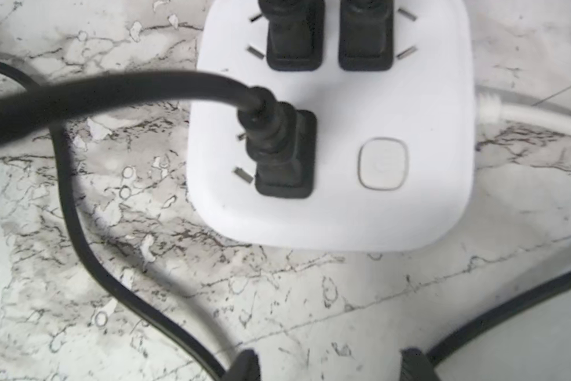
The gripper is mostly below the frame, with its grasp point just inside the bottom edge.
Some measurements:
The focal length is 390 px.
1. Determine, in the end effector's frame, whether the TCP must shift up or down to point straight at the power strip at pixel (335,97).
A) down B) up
B
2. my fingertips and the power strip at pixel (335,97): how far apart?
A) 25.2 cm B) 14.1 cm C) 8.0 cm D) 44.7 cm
C
